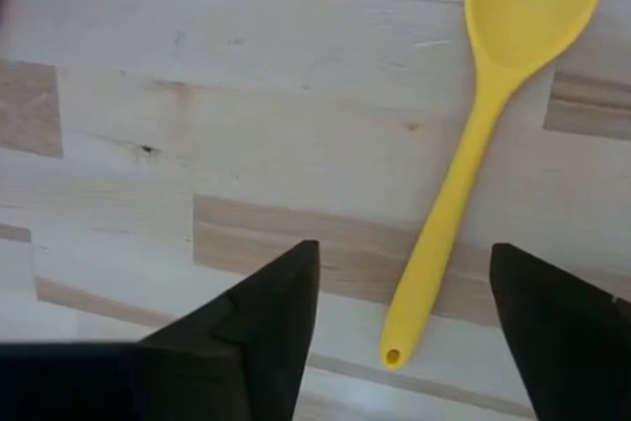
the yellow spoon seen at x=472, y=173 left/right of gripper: right
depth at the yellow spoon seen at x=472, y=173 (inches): 7
